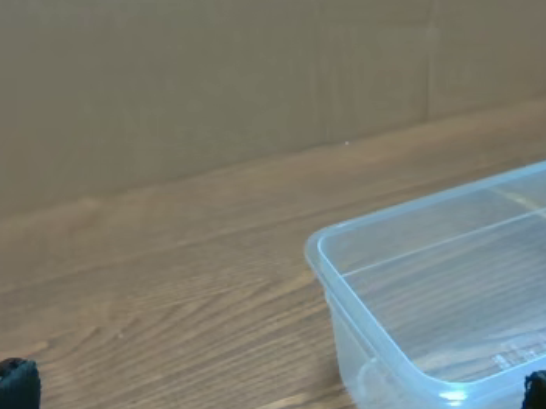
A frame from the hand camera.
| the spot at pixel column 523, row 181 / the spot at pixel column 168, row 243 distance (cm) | 31 |
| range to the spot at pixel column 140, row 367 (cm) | 35 |
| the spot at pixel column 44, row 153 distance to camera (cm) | 56 |
